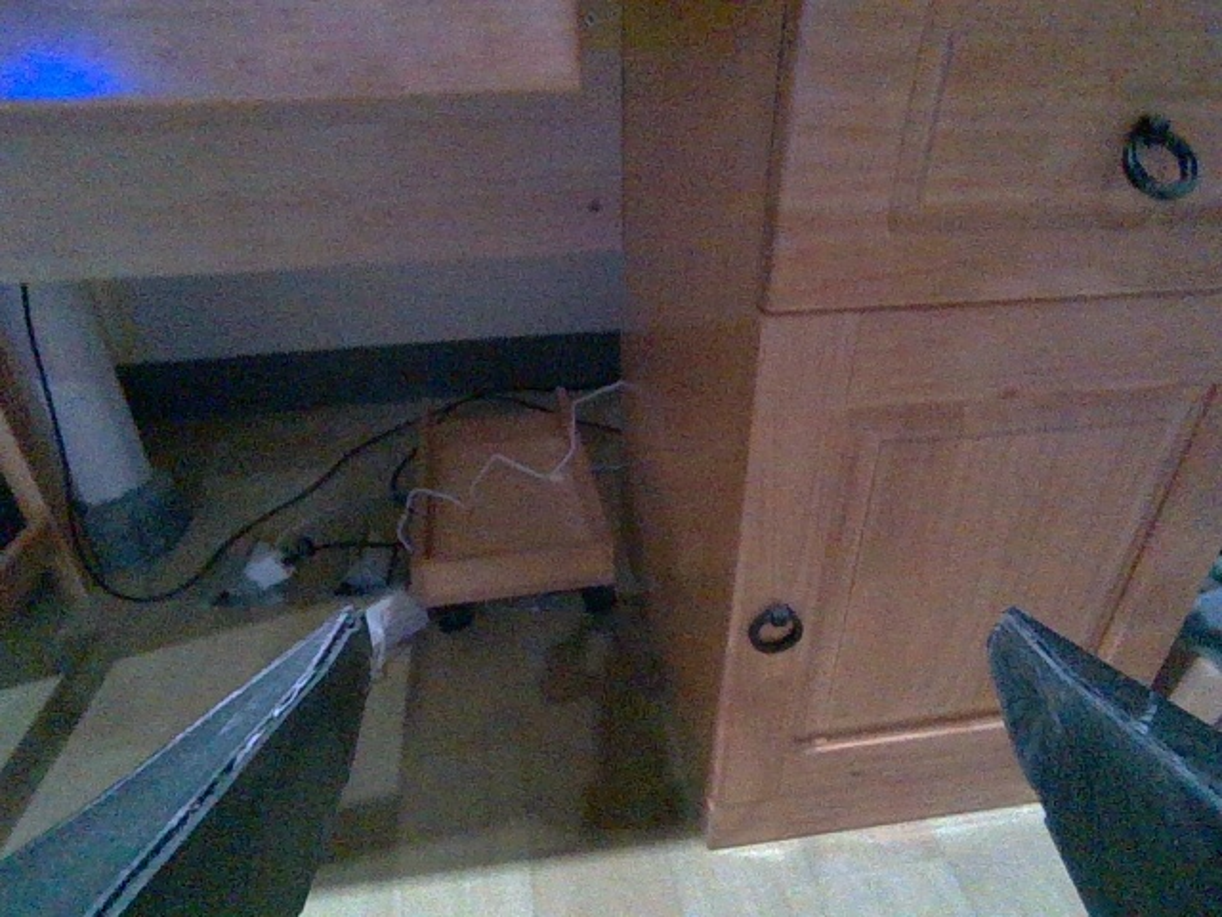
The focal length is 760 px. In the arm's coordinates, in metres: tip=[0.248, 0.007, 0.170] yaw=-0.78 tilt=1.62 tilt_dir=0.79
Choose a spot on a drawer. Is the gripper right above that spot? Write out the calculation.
Drawer: pixel (1012, 136)
Where the gripper would land: below the image
Offset right in the image ~ 0.204 m
Offset up in the image ~ 0.358 m
Image right, in the arm's axes = (cos(yaw), sin(yaw)) = (cos(-0.78), sin(-0.78)) = (0.711, -0.703)
Image up, in the arm's axes = (-sin(yaw), cos(yaw)) = (0.703, 0.711)
Move = offset right * image right + offset up * image up = 0.204 * (0.711, -0.703) + 0.358 * (0.703, 0.711) = (0.397, 0.111) m
Goal = tip + move = (0.248, 0.007) + (0.397, 0.111) = (0.645, 0.118) m
Length of the move = sqrt(0.397**2 + 0.111**2) = 0.412 m
Lined up (within 0.02 m)? 0.412 >= 0.02, so no
